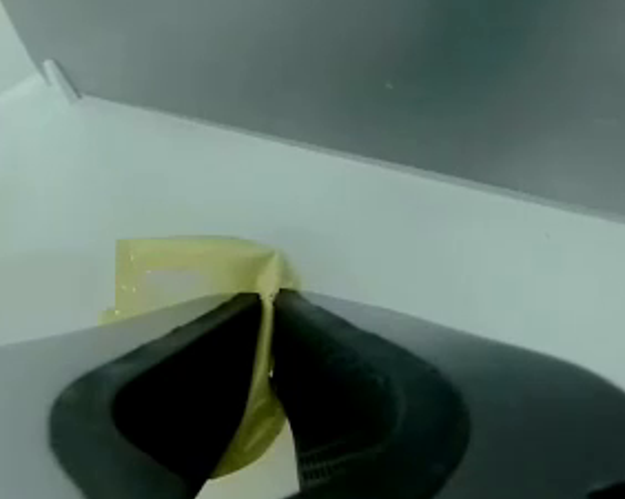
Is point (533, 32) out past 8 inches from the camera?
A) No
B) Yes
A
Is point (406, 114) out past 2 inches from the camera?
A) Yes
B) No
A
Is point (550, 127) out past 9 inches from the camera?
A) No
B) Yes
A
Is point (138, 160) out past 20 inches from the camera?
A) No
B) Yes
A
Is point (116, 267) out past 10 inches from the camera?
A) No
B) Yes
A
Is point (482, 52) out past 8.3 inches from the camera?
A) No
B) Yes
A
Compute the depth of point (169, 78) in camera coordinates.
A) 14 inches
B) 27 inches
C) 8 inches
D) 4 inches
C
